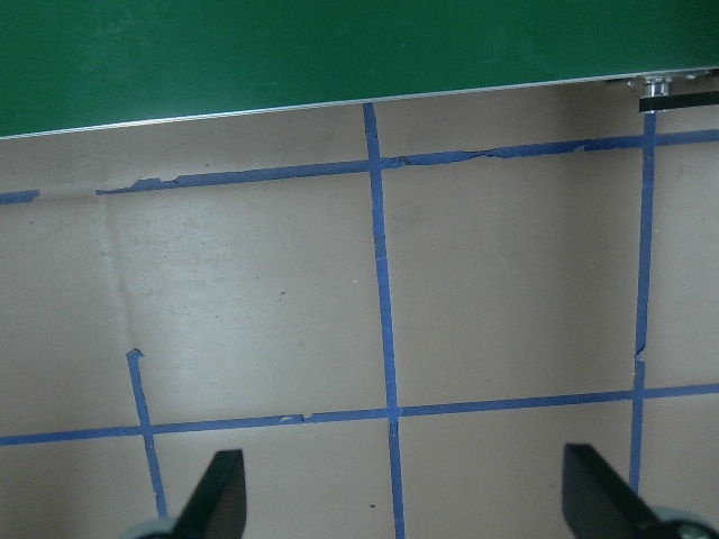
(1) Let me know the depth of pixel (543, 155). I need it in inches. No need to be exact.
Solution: Approximately 18 in.
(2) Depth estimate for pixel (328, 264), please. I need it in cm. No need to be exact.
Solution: Approximately 48 cm.
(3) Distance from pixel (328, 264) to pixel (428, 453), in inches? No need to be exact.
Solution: I get 9 in.
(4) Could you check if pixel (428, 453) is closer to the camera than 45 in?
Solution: yes
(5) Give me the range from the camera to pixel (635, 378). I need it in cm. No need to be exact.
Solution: I'd estimate 50 cm.
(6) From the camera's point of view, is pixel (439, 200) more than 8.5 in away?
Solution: yes
